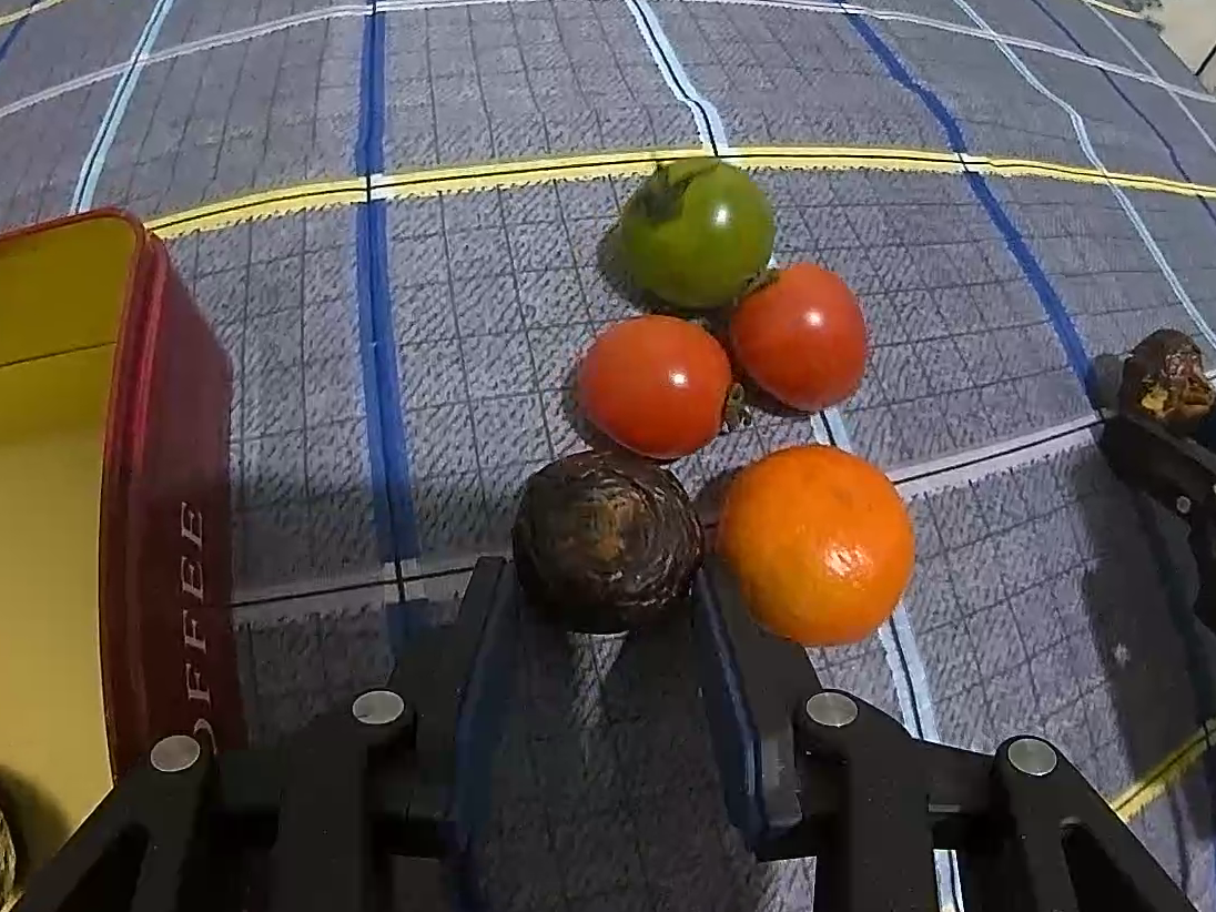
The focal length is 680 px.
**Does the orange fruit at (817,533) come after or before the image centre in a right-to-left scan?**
Before

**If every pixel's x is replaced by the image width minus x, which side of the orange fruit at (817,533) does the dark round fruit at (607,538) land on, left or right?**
Right

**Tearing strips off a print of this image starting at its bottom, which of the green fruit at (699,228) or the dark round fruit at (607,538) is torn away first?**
The dark round fruit

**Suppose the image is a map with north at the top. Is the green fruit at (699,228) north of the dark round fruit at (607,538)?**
Yes

